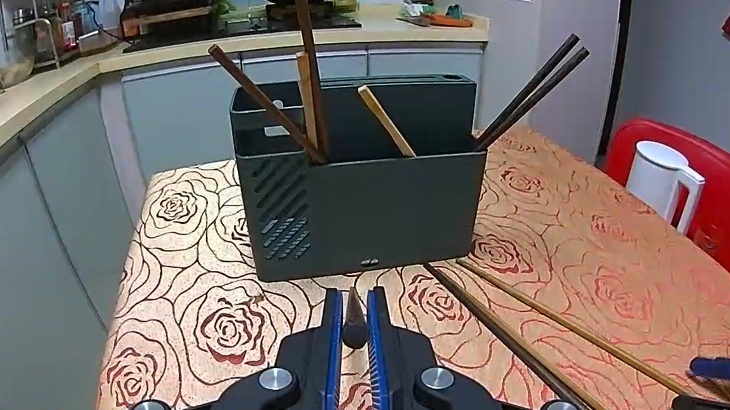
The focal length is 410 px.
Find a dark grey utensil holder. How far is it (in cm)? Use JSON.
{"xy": [366, 209], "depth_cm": 33.7}
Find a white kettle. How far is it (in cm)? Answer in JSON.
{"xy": [661, 168], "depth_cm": 64.2}
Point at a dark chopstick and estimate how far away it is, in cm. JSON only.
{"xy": [216, 53], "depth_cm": 21.8}
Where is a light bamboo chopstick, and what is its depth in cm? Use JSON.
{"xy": [540, 307], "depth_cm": 32.2}
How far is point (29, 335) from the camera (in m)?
0.549
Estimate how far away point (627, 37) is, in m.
1.800
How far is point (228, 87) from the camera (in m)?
1.085
